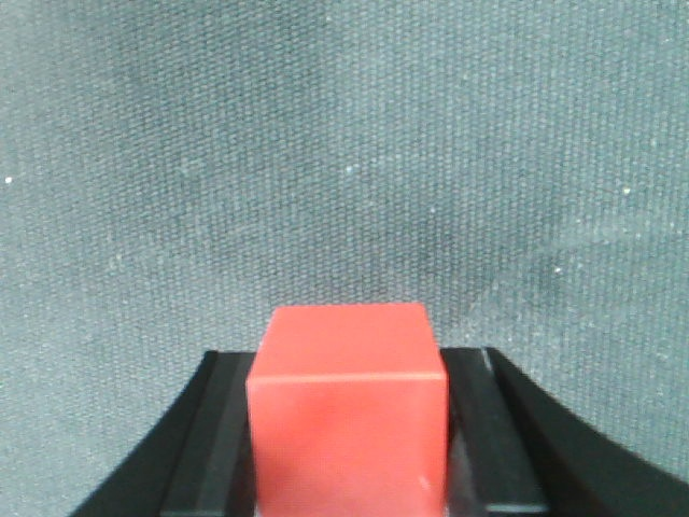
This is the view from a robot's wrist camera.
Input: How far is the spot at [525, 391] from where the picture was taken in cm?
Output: 9.0 centimetres
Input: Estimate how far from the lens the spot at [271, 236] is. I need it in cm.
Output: 15.6 centimetres
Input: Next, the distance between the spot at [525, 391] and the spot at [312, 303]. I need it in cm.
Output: 8.1 centimetres
